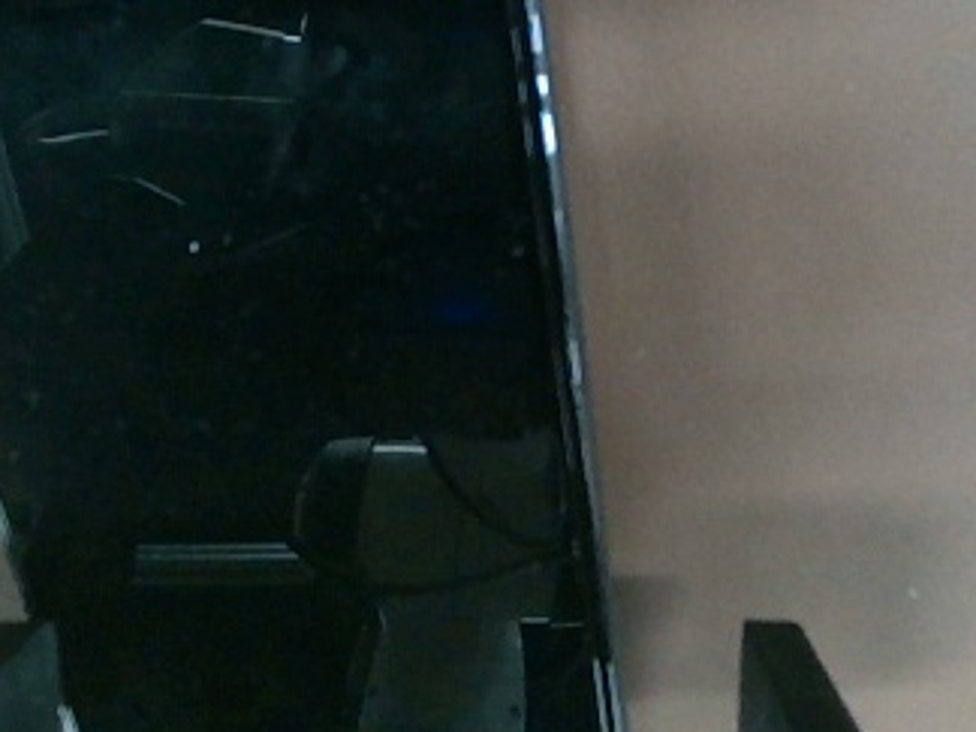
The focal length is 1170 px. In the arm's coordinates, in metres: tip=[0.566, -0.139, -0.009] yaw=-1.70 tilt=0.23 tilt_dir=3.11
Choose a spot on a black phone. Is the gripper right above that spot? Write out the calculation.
Black phone: pixel (227, 200)
Going straight down, the gripper lands at: (409, 645)
Offset right in the image ≈ -0.016 m
Offset up in the image ≈ 0.071 m
Image right, in the arm's axes = (cos(yaw), sin(yaw)) = (cos(-1.70), sin(-1.70)) = (-0.129, -0.992)
Image up, in the arm's axes = (-sin(yaw), cos(yaw)) = (0.992, -0.129)
Move = offset right * image right + offset up * image up = -0.016 * (-0.129, -0.992) + 0.071 * (0.992, -0.129) = (0.072, 0.007) m
Target = tip + move = (0.566, -0.139) + (0.072, 0.007) = (0.638, -0.132) m
Distance to move = sqrt(0.072^2 + 0.007^2) = 0.072 m
Lined up (within 0.02 m)? 0.072 >= 0.02, so no
